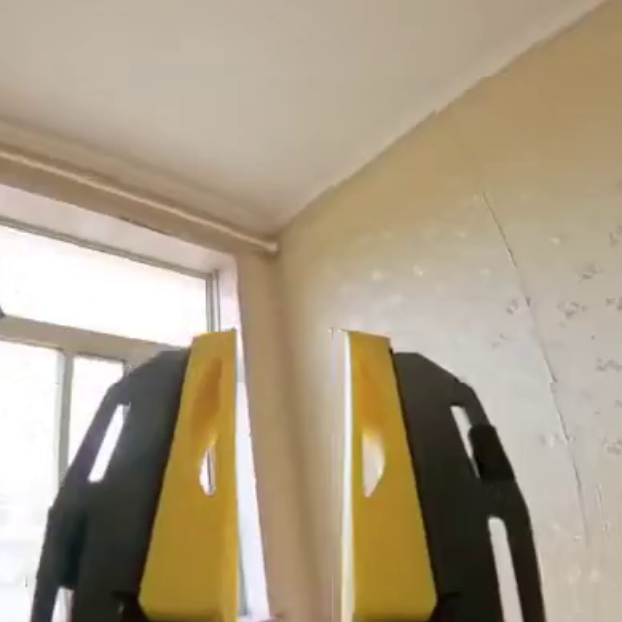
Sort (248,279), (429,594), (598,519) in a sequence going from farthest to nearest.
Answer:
(248,279) > (598,519) > (429,594)

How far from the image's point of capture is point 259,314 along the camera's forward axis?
95.77 inches

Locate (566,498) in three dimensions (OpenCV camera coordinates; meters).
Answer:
(0.825, 0.576, 1.223)

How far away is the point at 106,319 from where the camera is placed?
2088 millimetres

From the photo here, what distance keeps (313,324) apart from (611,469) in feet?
5.036

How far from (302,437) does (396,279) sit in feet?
2.991

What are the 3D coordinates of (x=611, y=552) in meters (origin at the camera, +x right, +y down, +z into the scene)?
(0.929, 0.706, 1.066)

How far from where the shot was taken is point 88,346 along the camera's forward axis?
195.5cm

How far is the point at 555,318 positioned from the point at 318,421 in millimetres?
1203

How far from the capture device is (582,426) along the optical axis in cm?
124.9

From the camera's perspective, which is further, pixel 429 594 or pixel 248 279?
pixel 248 279

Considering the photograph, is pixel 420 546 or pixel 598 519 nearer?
pixel 420 546

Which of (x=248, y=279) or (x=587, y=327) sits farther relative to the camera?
(x=248, y=279)

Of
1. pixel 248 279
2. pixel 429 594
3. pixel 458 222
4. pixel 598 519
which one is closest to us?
pixel 429 594

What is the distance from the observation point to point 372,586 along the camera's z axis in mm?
60

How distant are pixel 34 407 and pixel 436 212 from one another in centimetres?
192.3

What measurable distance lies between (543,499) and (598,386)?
40.6 cm

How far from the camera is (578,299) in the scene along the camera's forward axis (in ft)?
4.463

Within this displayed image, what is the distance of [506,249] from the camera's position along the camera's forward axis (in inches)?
62.90

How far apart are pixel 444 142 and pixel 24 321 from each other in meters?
2.075

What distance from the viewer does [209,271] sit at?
262.2 cm

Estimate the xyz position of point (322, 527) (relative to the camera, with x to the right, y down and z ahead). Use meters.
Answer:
(0.066, 1.016, 1.966)

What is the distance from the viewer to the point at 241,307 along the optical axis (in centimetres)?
237.5
